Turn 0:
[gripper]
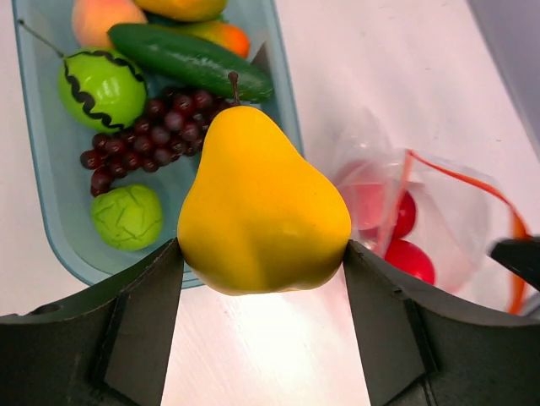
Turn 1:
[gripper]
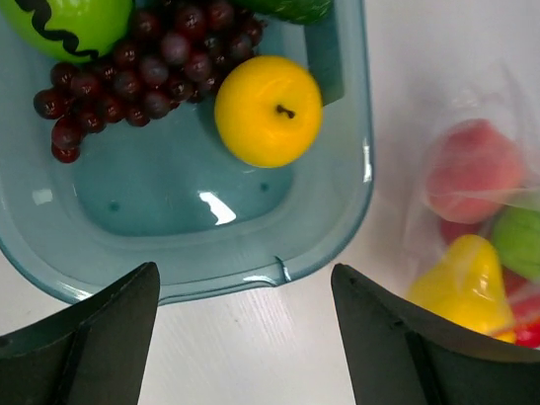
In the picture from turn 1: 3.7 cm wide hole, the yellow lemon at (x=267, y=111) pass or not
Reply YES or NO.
NO.

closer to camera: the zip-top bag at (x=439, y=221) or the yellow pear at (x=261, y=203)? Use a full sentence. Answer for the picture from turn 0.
Comparing how far the zip-top bag at (x=439, y=221) and the yellow pear at (x=261, y=203) are from the camera, the nearer is the yellow pear.

